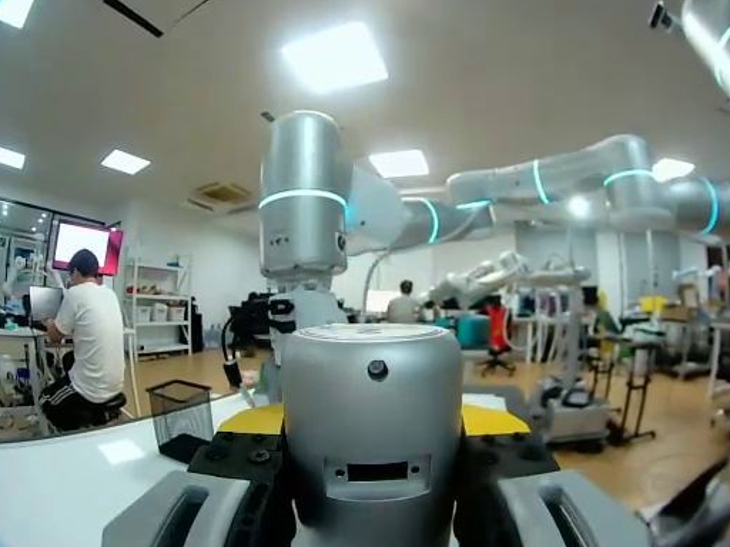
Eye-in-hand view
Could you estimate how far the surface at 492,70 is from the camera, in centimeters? I'd say 172cm.
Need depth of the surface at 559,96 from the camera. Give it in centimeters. 179cm, roughly.
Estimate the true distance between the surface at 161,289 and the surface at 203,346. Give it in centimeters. Looks like 128cm.
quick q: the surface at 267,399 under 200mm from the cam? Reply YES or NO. NO.
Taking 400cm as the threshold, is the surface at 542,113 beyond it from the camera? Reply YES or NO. NO.
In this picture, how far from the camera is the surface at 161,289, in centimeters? I'd estimate 424cm.
